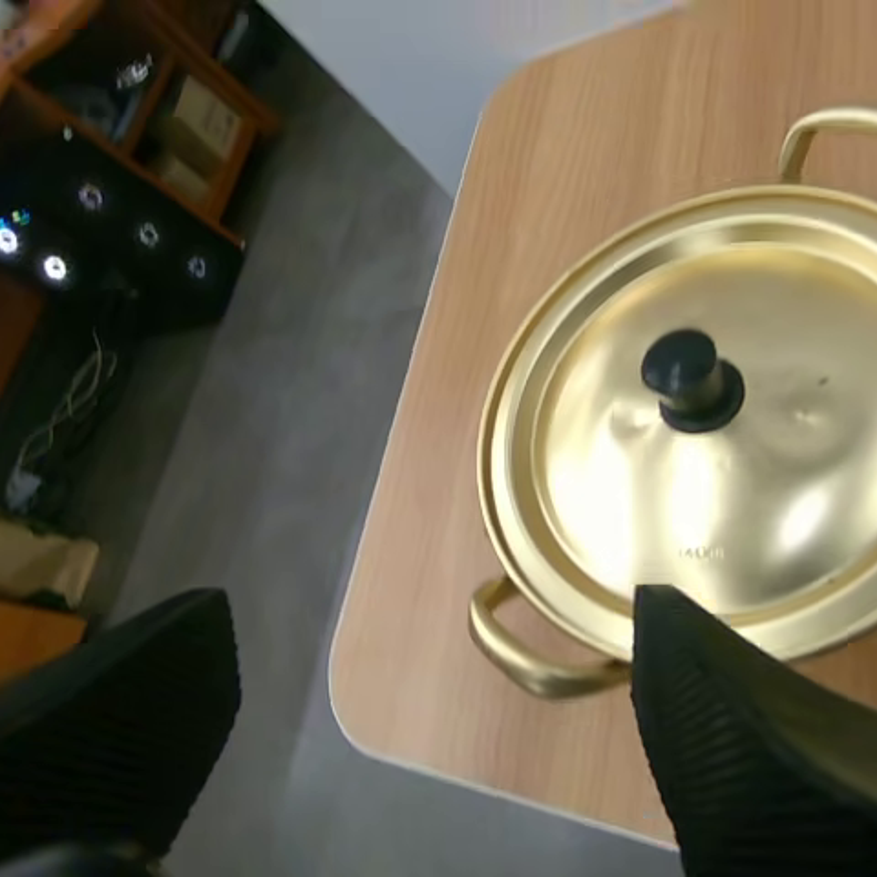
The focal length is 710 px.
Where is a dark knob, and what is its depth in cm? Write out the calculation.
Pixel: (698, 388)
Edges: (660, 400), (725, 362)
Apparent span = √((725 − 660)² + (400 − 362)²) = 75 px
Physical span ≈ 2.2 cm
Depth = focal length × physical span ÷ apparent span = 710 × 2.2 ÷ 75 = 20.8 cm
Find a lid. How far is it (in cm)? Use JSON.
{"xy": [750, 412], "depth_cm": 22.0}
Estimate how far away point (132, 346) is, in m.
2.428
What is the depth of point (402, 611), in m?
0.359
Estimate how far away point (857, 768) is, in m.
0.059
